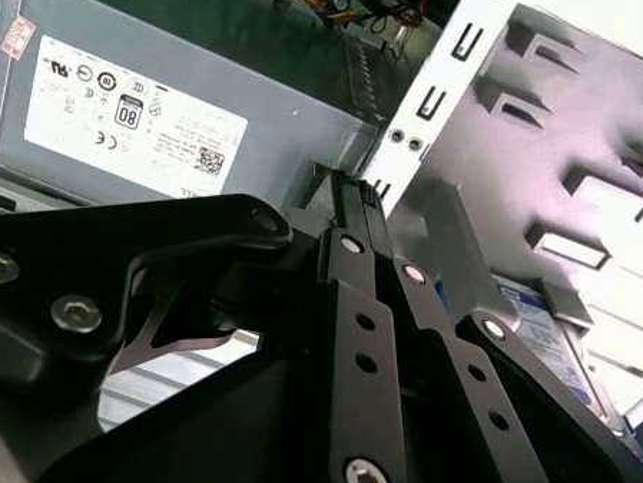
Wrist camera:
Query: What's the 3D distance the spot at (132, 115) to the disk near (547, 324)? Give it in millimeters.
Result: 308
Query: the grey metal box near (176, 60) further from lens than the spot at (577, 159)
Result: no
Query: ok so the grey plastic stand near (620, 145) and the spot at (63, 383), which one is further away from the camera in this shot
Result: grey plastic stand near (620, 145)
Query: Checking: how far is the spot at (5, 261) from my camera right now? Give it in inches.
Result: 3.0
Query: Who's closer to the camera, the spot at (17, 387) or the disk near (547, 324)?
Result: spot at (17, 387)
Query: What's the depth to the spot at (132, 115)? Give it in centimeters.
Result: 20.8
